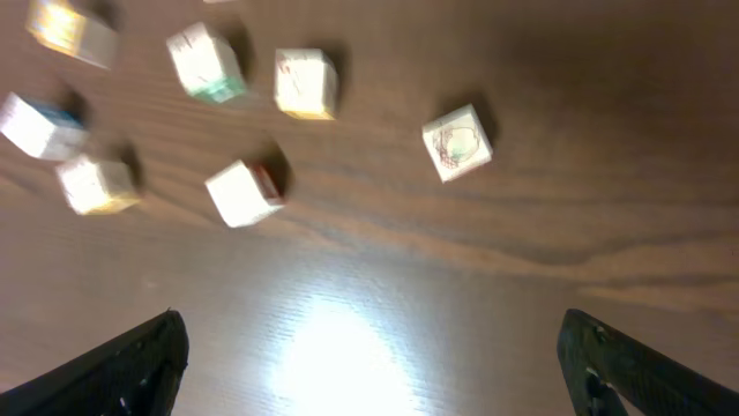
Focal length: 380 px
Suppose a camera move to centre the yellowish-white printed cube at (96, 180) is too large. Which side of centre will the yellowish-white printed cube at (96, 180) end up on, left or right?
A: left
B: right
B: right

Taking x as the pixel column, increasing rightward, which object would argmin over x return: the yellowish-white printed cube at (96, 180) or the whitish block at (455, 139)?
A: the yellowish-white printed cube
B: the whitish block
A: the yellowish-white printed cube

